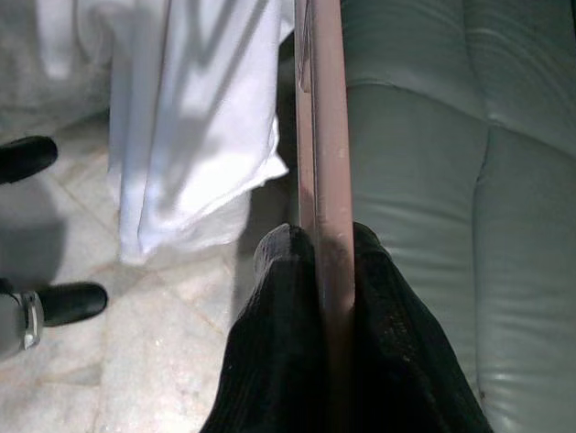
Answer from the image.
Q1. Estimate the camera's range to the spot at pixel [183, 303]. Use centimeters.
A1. 72.2 cm.

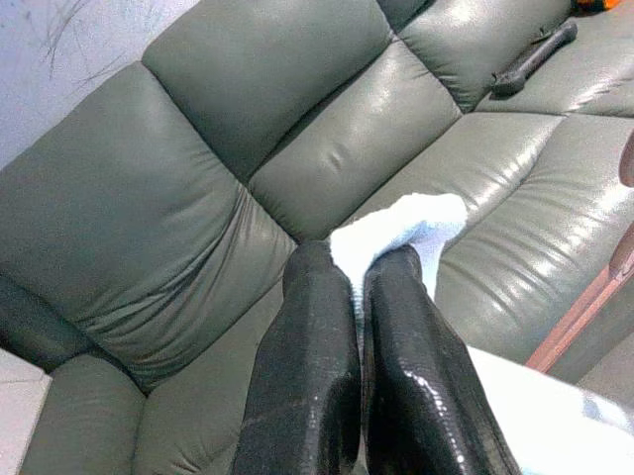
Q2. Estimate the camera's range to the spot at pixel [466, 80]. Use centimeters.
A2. 99.6 cm.

